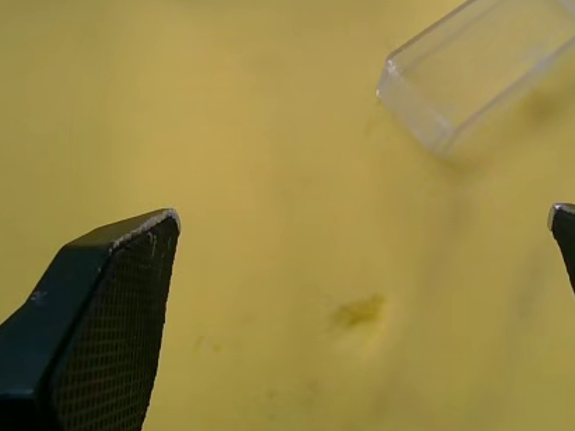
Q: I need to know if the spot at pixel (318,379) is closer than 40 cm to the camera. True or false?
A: true
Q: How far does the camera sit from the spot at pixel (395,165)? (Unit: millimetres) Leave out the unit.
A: 178
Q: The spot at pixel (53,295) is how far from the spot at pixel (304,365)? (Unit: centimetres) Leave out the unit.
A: 10
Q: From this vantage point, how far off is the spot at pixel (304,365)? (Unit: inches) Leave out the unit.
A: 6
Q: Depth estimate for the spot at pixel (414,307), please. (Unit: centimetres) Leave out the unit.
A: 16
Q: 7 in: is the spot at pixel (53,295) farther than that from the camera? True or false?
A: false
